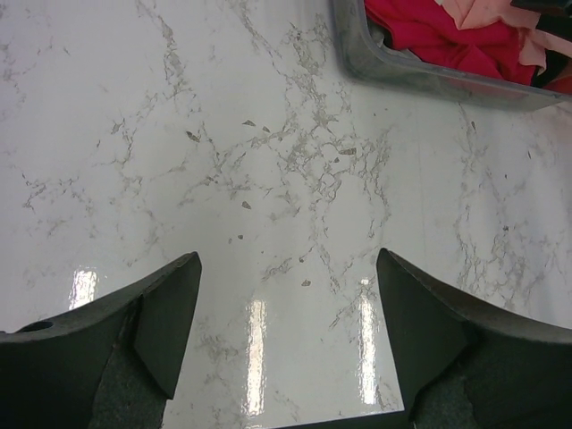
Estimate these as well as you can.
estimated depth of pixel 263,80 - 39.8 cm
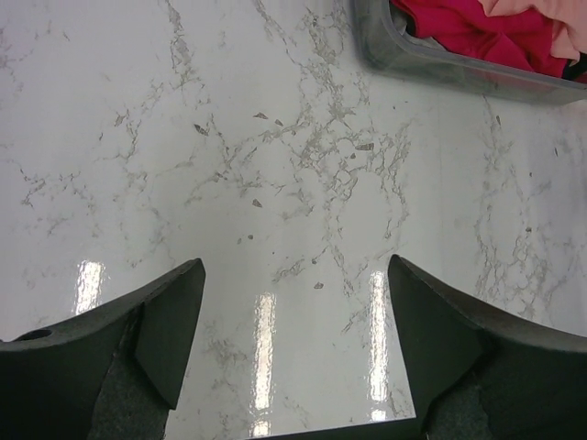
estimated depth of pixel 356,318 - 37.9 cm
